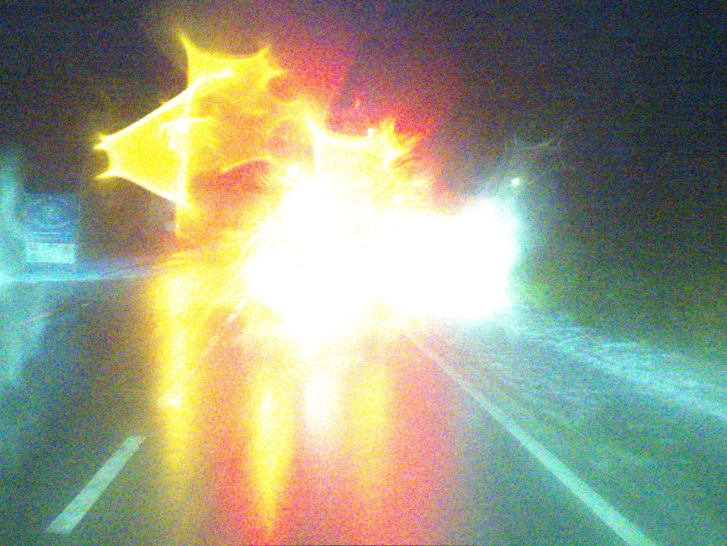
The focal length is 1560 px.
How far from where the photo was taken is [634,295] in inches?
1044

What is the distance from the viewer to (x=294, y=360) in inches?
779

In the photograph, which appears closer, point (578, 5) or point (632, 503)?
point (632, 503)

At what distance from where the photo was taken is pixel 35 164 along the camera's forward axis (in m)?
31.1

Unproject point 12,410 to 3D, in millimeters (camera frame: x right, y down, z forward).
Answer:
(-7001, 2732, 31072)

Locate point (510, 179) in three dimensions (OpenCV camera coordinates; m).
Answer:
(3.00, -1.88, 31.70)

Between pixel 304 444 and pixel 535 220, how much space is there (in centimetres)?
1270

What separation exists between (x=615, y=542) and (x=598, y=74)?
100 feet

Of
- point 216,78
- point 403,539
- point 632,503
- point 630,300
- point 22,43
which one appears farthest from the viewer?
point 216,78

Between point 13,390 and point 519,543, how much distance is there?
2447cm

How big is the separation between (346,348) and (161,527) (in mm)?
11574

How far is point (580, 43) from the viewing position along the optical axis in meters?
35.8

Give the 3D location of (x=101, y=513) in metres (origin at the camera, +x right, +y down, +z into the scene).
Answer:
(-1.49, 1.35, 8.81)

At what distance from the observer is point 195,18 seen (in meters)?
71.7

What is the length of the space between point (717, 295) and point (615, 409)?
795 cm

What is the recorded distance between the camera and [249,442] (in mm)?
11778

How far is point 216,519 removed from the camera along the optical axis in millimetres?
8739

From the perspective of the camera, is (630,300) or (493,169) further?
(493,169)

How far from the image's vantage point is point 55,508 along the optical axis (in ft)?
29.3

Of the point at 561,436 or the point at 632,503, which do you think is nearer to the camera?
the point at 632,503

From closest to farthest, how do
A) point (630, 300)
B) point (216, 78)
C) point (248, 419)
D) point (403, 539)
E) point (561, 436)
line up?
point (403, 539) < point (561, 436) < point (248, 419) < point (630, 300) < point (216, 78)

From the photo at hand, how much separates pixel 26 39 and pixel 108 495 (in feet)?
99.8

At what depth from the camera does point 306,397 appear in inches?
786
